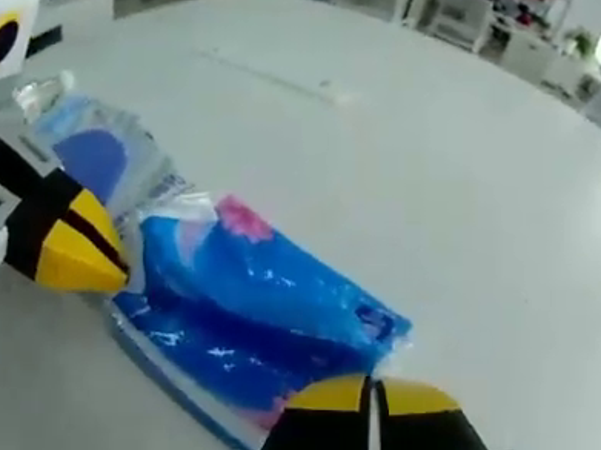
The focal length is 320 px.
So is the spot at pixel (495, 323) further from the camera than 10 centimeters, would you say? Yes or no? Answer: Yes.
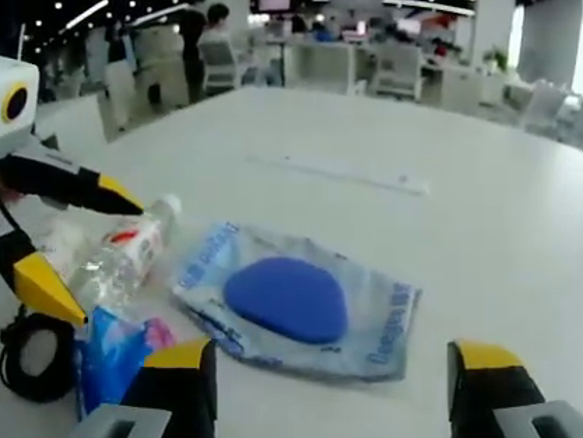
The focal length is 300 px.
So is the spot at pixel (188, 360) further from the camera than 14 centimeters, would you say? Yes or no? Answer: No.
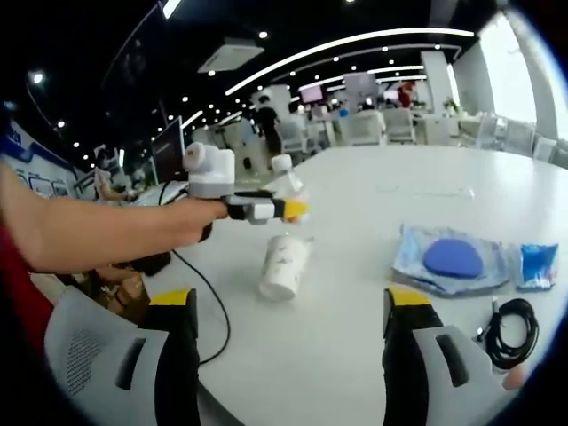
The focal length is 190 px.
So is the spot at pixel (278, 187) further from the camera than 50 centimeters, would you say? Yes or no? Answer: No.
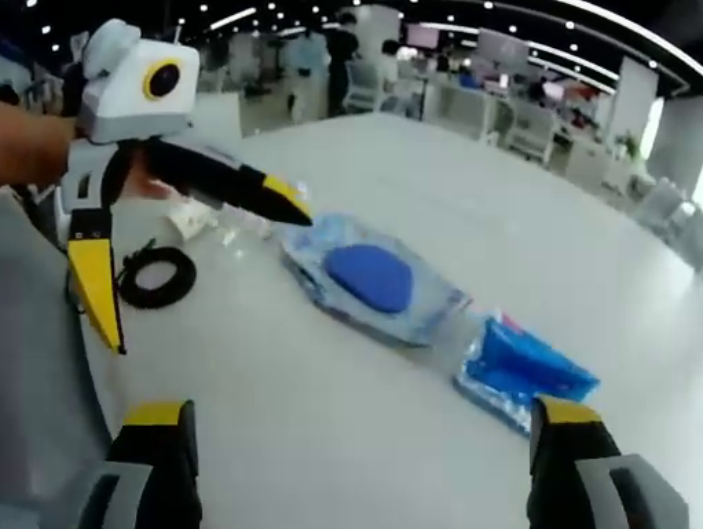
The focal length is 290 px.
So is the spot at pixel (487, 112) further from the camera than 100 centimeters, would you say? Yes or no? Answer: Yes.
